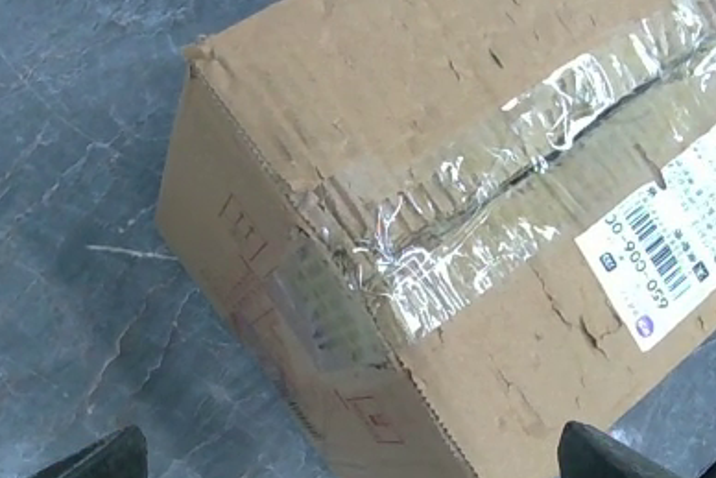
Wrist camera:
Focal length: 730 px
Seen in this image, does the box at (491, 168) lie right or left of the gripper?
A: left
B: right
B: right
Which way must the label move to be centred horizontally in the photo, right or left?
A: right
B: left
B: left
